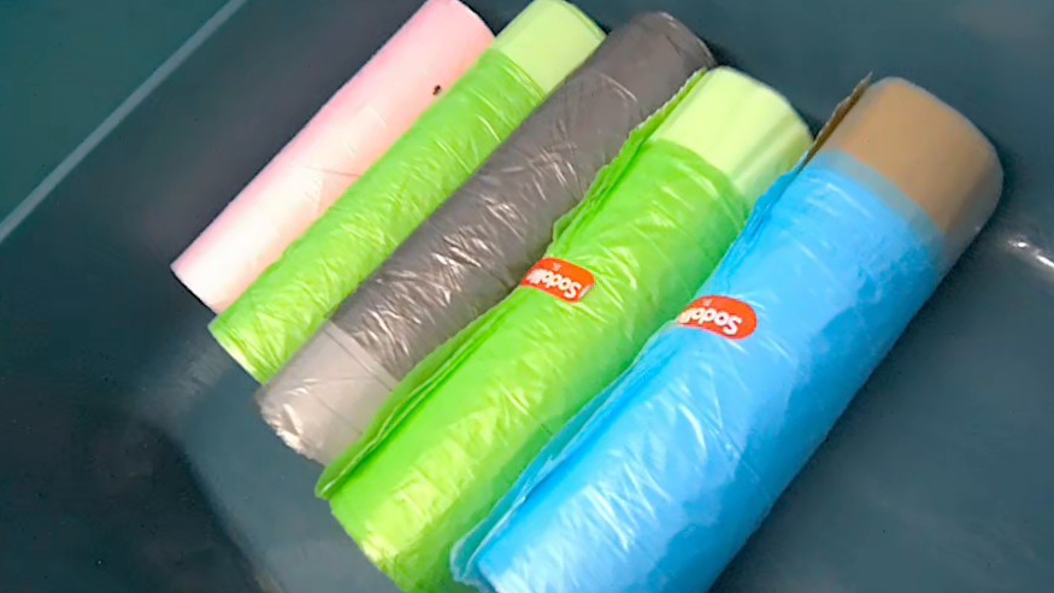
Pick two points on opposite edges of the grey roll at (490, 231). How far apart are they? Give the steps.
Real size ≈ 15.6 cm
Opposite edges: (283, 440), (690, 31)
Size in pixels = √((690 − 283)² + (440 − 31)²) = 577 px
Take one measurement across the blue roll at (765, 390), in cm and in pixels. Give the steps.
Real size ≈ 4.1 cm
Opposite edges: (676, 320), (824, 436)
Size in pixels = √((824 − 676)² + (436 − 320)²) = 188 px
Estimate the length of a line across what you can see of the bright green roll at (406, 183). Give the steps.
Real size ≈ 14.7 cm
Opposite edges: (235, 356), (578, 11)
Size in pixels = √((578 − 235)² + (356 − 11)²) = 486 px
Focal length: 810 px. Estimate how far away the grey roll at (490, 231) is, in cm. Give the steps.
Depth = focal length × real size ÷ size in pixels = 810 × 15.6 ÷ 577 = 21.9 cm
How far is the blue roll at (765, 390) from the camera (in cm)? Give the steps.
Depth = focal length × real size ÷ size in pixels = 810 × 4.1 ÷ 188 = 17.7 cm
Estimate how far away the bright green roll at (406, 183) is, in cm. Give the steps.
Depth = focal length × real size ÷ size in pixels = 810 × 14.7 ÷ 486 = 24.5 cm
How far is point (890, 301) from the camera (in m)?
0.19
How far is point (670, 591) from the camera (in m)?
0.17
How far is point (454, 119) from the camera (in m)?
0.26
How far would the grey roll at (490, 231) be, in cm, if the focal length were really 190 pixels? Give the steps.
Depth = focal length × real size ÷ size in pixels = 190 × 15.6 ÷ 577 = 5.1 cm
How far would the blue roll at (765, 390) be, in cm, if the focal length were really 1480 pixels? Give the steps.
Depth = focal length × real size ÷ size in pixels = 1480 × 4.1 ÷ 188 = 32.3 cm
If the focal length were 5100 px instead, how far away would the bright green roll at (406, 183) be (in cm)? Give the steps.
Depth = focal length × real size ÷ size in pixels = 5100 × 14.7 ÷ 486 = 154.3 cm
